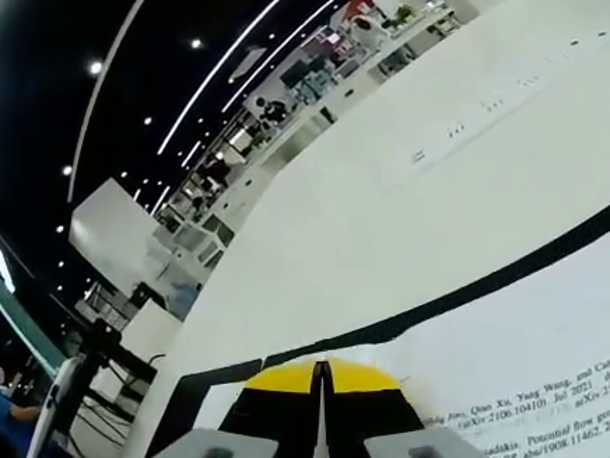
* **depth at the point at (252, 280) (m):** 0.4
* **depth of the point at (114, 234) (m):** 3.8
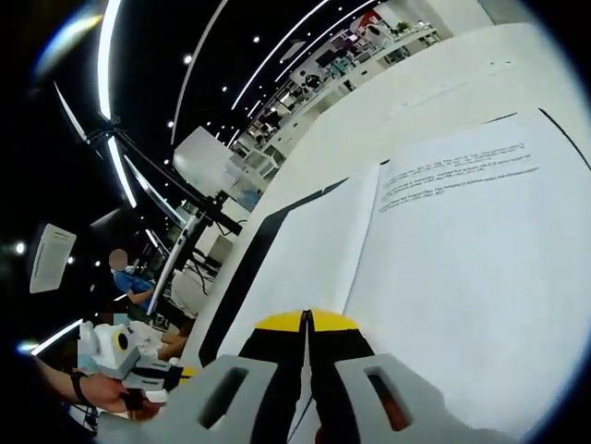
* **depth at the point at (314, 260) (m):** 0.2
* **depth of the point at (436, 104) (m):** 0.2
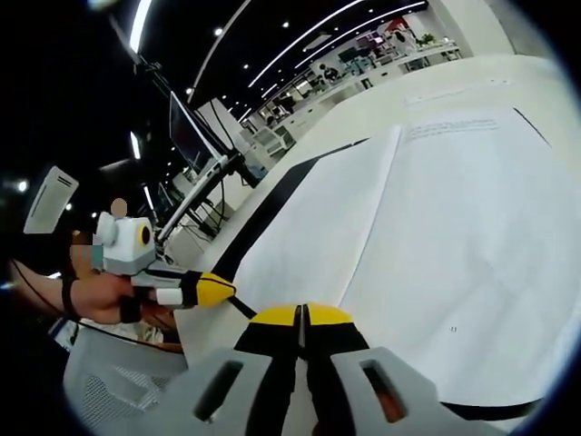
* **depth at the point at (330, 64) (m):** 3.9
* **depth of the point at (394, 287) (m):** 0.1
